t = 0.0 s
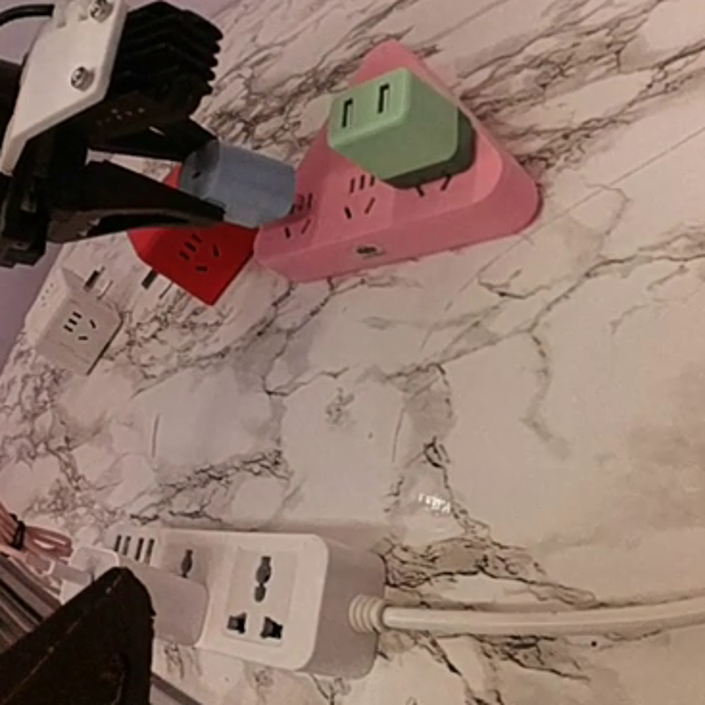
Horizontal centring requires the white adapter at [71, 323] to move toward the right.
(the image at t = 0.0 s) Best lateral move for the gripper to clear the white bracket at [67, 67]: right.
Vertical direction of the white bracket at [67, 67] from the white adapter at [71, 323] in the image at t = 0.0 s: up
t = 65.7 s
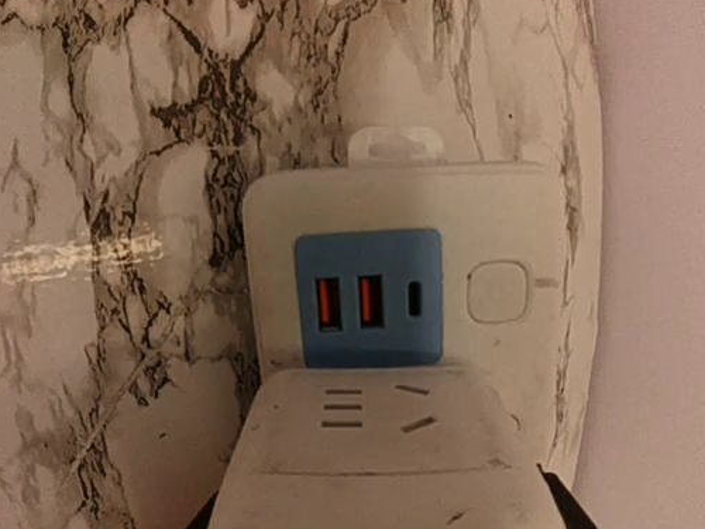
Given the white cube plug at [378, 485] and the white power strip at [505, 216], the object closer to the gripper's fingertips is the white cube plug.
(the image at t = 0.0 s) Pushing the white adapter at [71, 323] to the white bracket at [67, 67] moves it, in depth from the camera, closer
